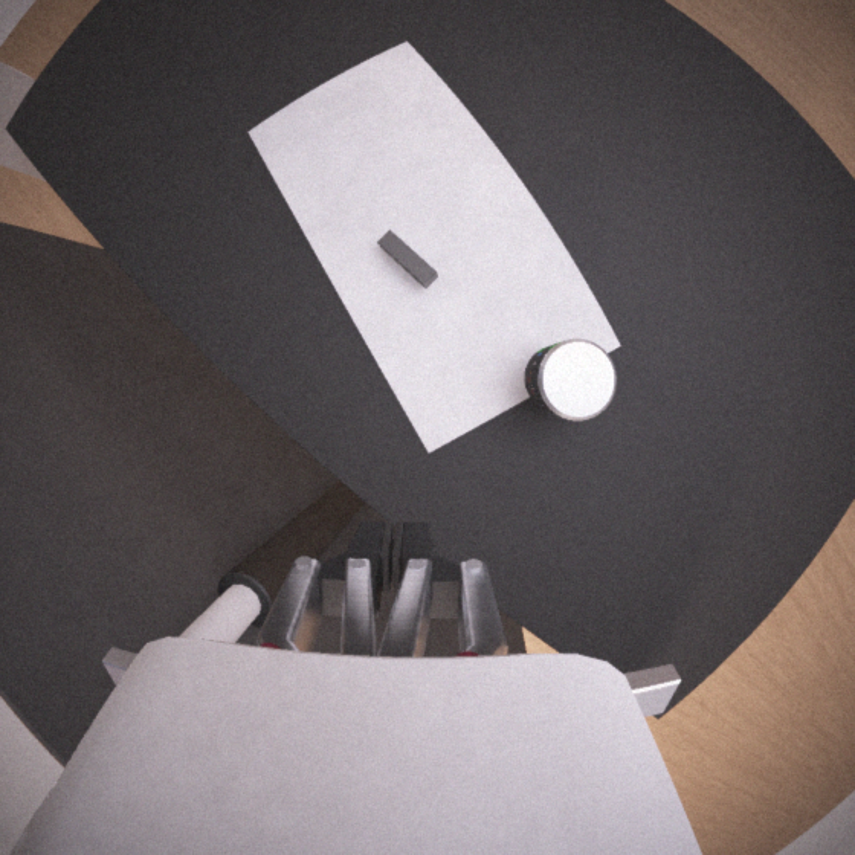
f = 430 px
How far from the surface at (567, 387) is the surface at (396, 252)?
9 in
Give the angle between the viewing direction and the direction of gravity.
9°
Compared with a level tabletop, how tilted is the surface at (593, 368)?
0°
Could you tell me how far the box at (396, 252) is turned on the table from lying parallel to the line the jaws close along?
45°
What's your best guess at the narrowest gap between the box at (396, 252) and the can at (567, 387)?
5 in
